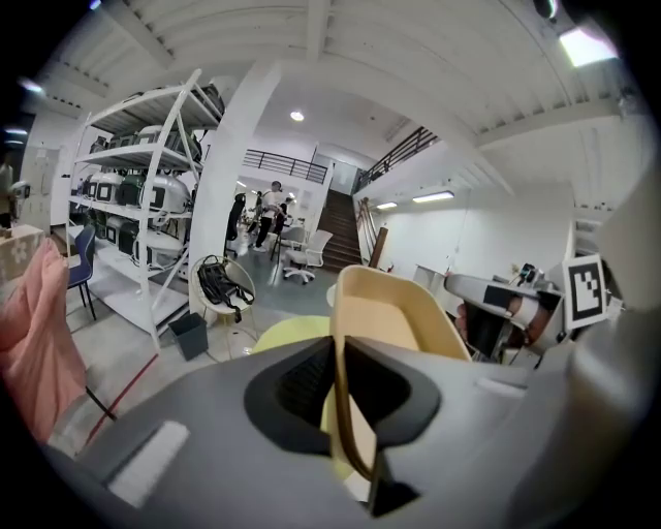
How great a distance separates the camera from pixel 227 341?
1168 millimetres

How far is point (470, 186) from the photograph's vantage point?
2.235 metres

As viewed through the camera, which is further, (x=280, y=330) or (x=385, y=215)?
(x=385, y=215)

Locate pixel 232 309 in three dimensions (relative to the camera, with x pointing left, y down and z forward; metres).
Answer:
(0.701, 0.322, 0.957)

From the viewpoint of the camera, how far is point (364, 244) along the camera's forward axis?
4.229 metres

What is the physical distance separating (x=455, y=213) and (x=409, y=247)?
1.543 metres

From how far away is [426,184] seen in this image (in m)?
2.909

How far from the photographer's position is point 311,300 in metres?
1.950

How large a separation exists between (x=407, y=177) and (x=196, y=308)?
381.7 cm

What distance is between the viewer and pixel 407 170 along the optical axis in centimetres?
265.4

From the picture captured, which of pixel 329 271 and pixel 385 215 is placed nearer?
pixel 329 271

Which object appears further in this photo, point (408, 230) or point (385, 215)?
point (385, 215)

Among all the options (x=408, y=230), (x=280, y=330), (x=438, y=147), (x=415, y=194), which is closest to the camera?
(x=280, y=330)

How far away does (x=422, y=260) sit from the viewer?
3.424 metres

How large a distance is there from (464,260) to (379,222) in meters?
3.310

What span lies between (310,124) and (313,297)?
262.12 inches

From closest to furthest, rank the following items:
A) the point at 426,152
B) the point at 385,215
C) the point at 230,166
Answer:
the point at 230,166, the point at 426,152, the point at 385,215

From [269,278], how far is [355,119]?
20.744 ft

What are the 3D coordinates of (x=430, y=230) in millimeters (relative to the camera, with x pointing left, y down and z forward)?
(-2335, -787, 3361)

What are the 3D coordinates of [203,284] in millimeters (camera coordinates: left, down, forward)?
(901, 148, 899)

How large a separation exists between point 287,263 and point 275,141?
593.8cm

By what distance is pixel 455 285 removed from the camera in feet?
0.481

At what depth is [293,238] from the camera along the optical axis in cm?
259.1
